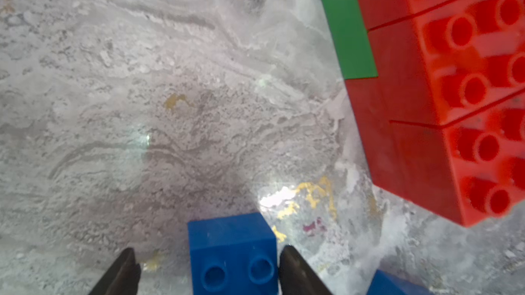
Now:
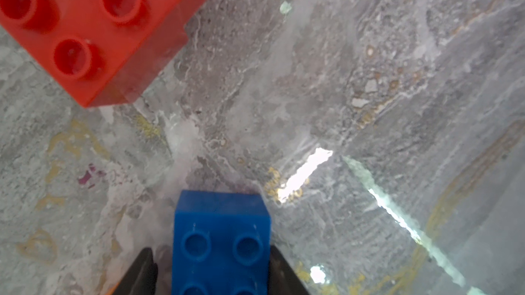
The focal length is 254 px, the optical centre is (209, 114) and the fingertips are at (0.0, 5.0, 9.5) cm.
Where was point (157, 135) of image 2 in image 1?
[377, 217]
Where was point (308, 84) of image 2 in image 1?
[487, 226]
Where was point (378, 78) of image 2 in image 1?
out of view
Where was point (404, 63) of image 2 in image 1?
out of view
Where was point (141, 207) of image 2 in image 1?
[340, 268]
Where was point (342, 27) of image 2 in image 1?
[522, 199]
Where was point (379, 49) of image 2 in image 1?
out of view
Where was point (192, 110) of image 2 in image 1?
[409, 209]
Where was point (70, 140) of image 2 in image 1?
[313, 191]
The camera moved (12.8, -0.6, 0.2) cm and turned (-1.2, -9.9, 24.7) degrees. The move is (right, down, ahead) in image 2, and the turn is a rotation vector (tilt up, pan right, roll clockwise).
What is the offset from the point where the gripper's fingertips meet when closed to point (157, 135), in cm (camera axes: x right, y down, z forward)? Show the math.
In image 1: (377, 217)
Lens distortion: small
With the camera's turn undone = (377, 217) rotated by (1.2, 9.9, -24.7) degrees = (480, 125)
Shift in x = 480 - 157 = 323 px
Pixels from centre = 480 - 209 = 271 px
Depth = (focal length * move right - pixels from centre * move ahead) / shift = (254 * 12.8 - 271 * 0.2) / 323 = (3251.2 - 54.2) / 323 = 3197 / 323 = 9.9 cm
Right of the camera = (x - centre x) * depth / focal length = (157 - 209) * 9.9 / 254 = -2.0 cm
Down from the camera = (y - centre y) * depth / focal length = (135 - 114) * 9.9 / 254 = 0.8 cm
Offset = (right, down, depth) - fingertips = (-2.0, 0.8, 9.9) - (0.0, 5.0, 9.5) = (-2.0, -4.2, 0.4) cm
Is that point where the fingertips would close? no
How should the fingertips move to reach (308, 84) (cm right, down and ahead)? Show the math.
In image 1: (487, 226)
Lens distortion: small
With the camera's turn undone = (487, 226) rotated by (1.2, 9.9, -24.7) degrees = (635, 79)
Shift in x = 635 - 308 = 327 px
Pixels from centre = 635 - 209 = 426 px
Depth = (focal length * move right - pixels from centre * move ahead) / shift = (254 * 12.8 - 426 * 0.2) / 327 = (3251.2 - 85.2) / 327 = 3166 / 327 = 9.7 cm
Right of the camera = (x - centre x) * depth / focal length = (308 - 209) * 9.7 / 254 = 3.8 cm
Down from the camera = (y - centre y) * depth / focal length = (84 - 114) * 9.7 / 254 = -1.1 cm
Offset = (right, down, depth) - fingertips = (3.8, -1.1, 9.7) - (0.0, 5.0, 9.5) = (3.8, -6.1, 0.2) cm
Is that point where the fingertips would close? no
